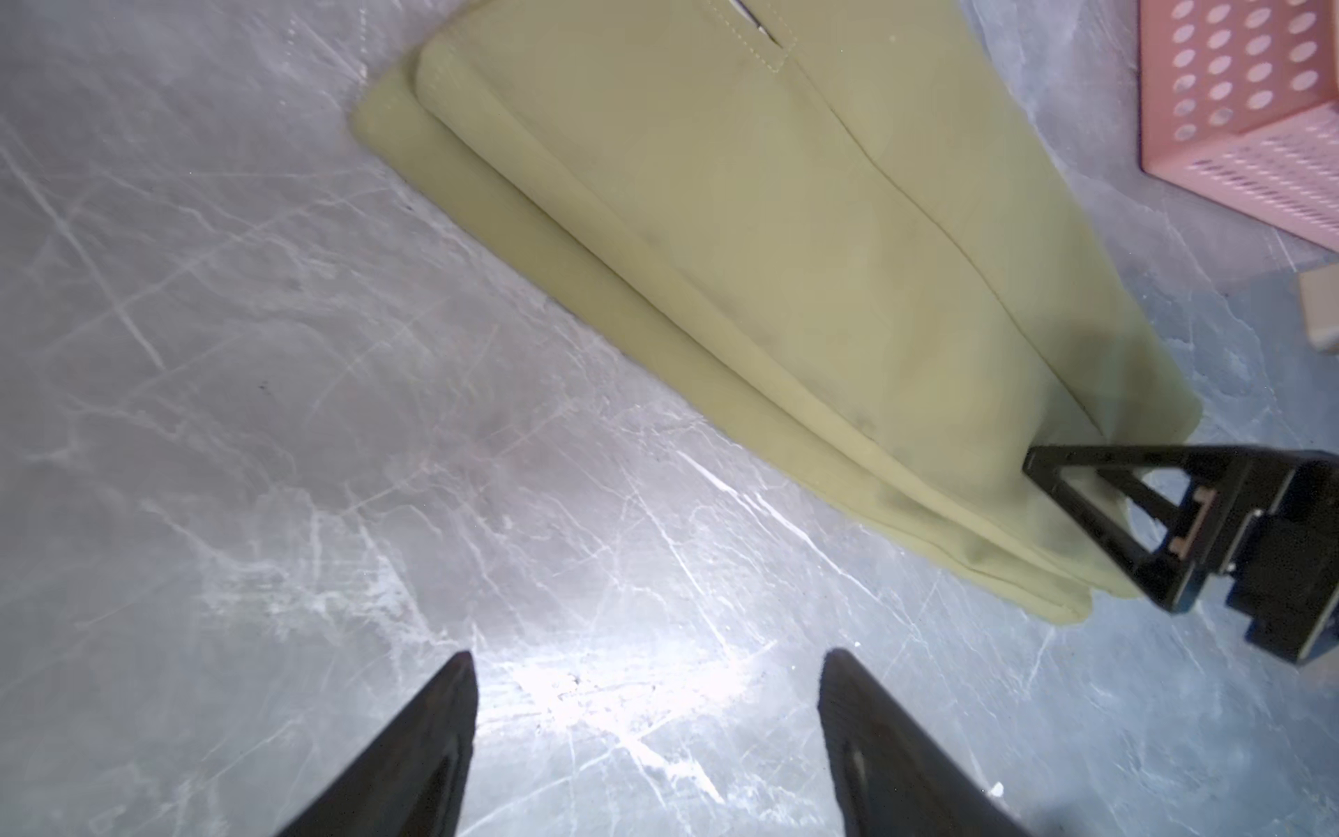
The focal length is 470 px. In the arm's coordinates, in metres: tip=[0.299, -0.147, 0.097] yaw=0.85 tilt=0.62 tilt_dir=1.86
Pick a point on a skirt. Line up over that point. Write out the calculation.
Skirt: at (761, 217)
Going straight down, the gripper lands at: (565, 570)
Error right in the picture ~ 0.080 m
Error up in the picture ~ 0.132 m
Picture right, in the arm's axes = (cos(yaw), sin(yaw)) = (cos(0.85), sin(0.85)) = (0.660, 0.751)
Picture up, in the arm's axes = (-sin(yaw), cos(yaw)) = (-0.751, 0.660)
Move = error right * picture right + error up * picture up = 0.080 * (0.660, 0.751) + 0.132 * (-0.751, 0.660) = (-0.046, 0.147) m
Target = tip + move = (0.299, -0.147) + (-0.046, 0.147) = (0.253, 0.000) m
Distance to move = sqrt((-0.046)**2 + 0.147**2) = 0.154 m
Lined up before the move (within 0.02 m)? 0.154 >= 0.02, so no
